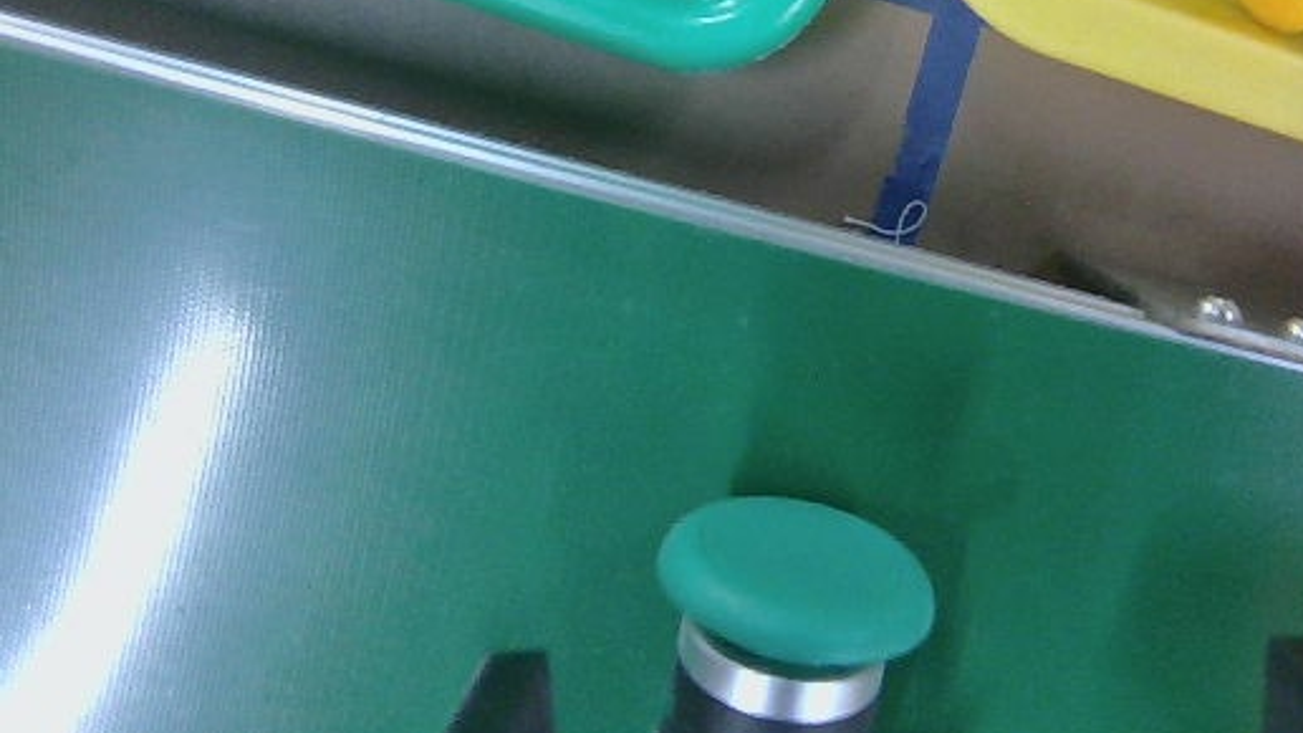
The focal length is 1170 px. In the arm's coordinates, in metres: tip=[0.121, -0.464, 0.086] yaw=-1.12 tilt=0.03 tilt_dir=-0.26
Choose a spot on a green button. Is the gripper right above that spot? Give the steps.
Green button: at (799, 585)
Spot straight below the gripper: (899, 668)
Gap right in the image ~ -0.013 m
Gap up in the image ~ 0.012 m
Image right, in the arm's axes = (cos(yaw), sin(yaw)) = (cos(-1.12), sin(-1.12)) = (0.436, -0.900)
Image up, in the arm's axes = (-sin(yaw), cos(yaw)) = (0.900, 0.436)
Move = gap right * image right + gap up * image up = -0.013 * (0.436, -0.900) + 0.012 * (0.900, 0.436) = (0.005, 0.017) m
Target = tip + move = (0.121, -0.464) + (0.005, 0.017) = (0.126, -0.447) m
Length of the move = sqrt(0.005**2 + 0.017**2) = 0.018 m
Lined up (within 0.02 m)? 0.018 < 0.02, so yes
